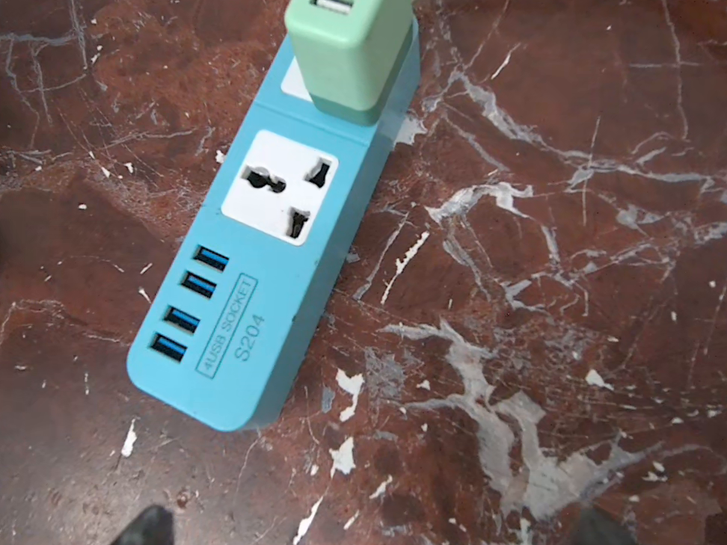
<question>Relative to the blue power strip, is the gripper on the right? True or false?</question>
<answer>true</answer>
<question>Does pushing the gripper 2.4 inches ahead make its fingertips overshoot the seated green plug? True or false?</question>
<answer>false</answer>
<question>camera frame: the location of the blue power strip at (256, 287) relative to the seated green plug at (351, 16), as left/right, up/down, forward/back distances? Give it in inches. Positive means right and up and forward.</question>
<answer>-1.3, -2.9, +1.2</answer>
